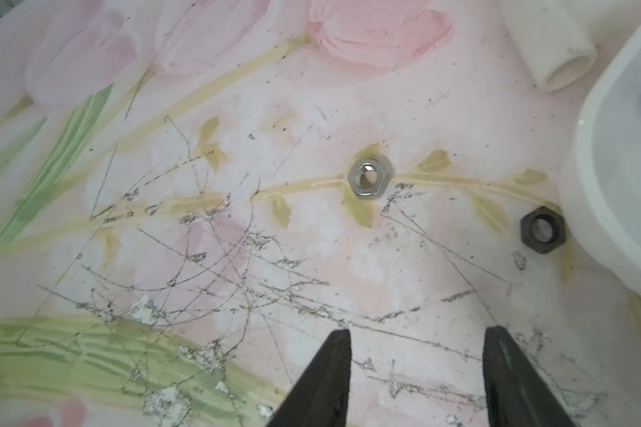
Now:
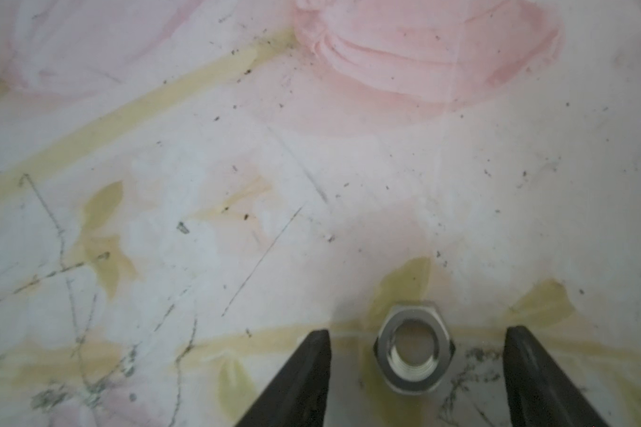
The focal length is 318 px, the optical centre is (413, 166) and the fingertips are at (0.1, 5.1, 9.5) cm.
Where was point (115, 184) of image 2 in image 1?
[214, 118]
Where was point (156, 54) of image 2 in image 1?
[233, 50]
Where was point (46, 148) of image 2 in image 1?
[177, 102]
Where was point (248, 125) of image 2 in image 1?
[284, 84]
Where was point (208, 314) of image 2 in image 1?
[265, 176]
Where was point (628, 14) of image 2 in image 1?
[490, 15]
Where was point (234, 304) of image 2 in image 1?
[279, 171]
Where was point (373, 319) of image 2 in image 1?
[349, 172]
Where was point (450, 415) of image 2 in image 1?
[386, 214]
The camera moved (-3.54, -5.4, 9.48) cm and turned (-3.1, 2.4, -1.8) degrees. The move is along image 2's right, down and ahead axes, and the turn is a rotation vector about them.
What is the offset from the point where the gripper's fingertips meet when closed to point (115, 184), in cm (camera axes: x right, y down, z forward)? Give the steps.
In image 1: (214, 118)
Lens distortion: small
Without the rotation = (214, 118) rotated by (3.1, -2.4, 1.8) degrees = (195, 92)
Parallax in y = 92 - 184 = -92 px
Pixels from centre = 92 - 166 = -74 px
Depth = (focal length × move down - pixels from centre × move ahead) / parallax = (318 × (-5.4) - (-74) × 9.48) / (-92) = (-1717.2 - (-701.52)) / (-92) = -1015.68 / (-92) = 11.0 cm
Right of the camera = (x - centre x) × depth / focal length = (115 - 413) × 11.0 / 318 = -10.3 cm
Down from the camera = (y - centre y) × depth / focal length = (184 - 166) × 11.0 / 318 = 0.6 cm
Offset = (right, down, depth) - fingertips = (-10.3, 0.6, 11.0) - (0.1, 5.1, 9.5) = (-10.4, -4.5, 1.5) cm
If I closed now, would that point be between the fingertips? no
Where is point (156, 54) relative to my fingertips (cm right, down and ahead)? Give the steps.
In image 1: (233, 50)
Lens distortion: small
Without the rotation = (233, 50) rotated by (3.1, -2.4, 1.8) degrees = (215, 21)
Parallax in x = 215 - 156 = 59 px
Pixels from centre = 215 - 413 = -198 px
Depth = (focal length × move right - pixels from centre × move ahead) / parallax = (318 × (-3.54) - (-198) × 9.48) / 59 = (-1125.72 - (-1877.04)) / 59 = 751.32 / 59 = 12.7 cm
Right of the camera ≈ -10.3 cm
Down from the camera ≈ -4.2 cm
Offset = (right, down, depth) - fingertips = (-10.3, -4.2, 12.7) - (0.1, 5.1, 9.5) = (-10.4, -9.3, 3.2) cm
If I closed now, would that point be between the fingertips? no
